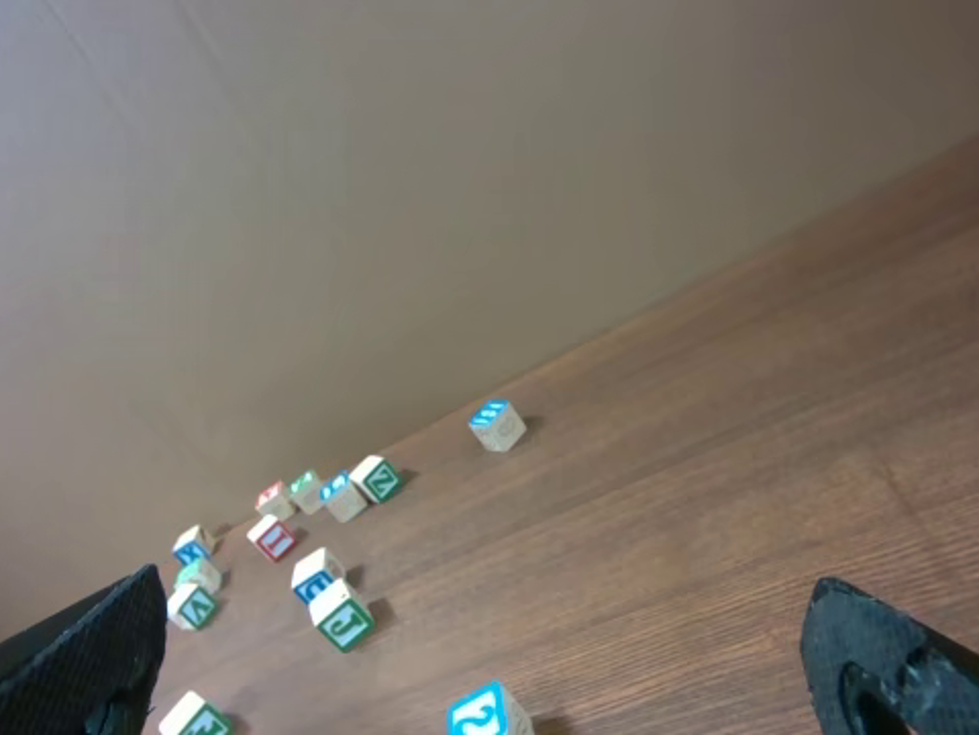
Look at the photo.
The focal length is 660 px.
Input: Would shifting the gripper to the left, as the camera sees it, shrink its sideways misalignment with the cube at x=339, y=613?
Output: Yes
Input: Would the centre of the photo get closer to the cube at x=339, y=613 if the cube at x=339, y=613 were nudged slightly leftward?
Output: No
